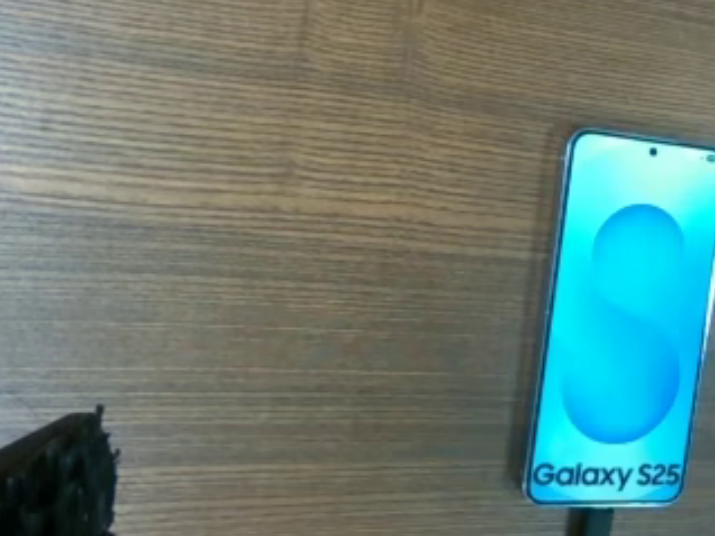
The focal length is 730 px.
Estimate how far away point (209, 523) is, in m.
0.252
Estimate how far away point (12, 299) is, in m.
0.231
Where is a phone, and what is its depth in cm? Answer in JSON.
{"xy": [646, 185], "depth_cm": 28.0}
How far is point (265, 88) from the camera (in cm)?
24.8
